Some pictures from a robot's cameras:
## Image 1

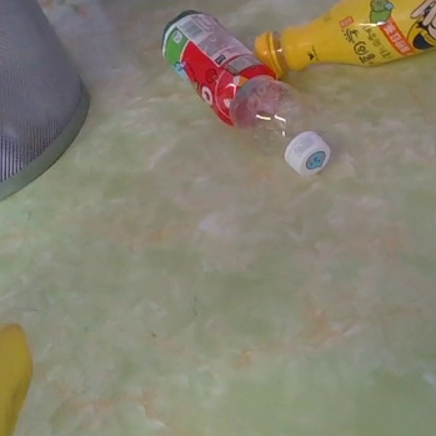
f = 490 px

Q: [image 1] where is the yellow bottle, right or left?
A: right
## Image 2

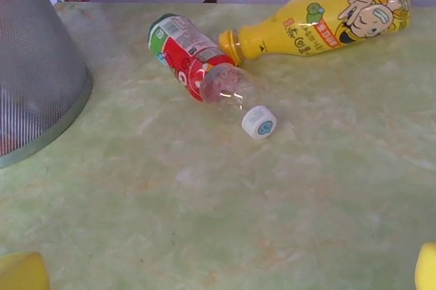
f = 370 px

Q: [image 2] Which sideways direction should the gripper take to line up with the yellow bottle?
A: right
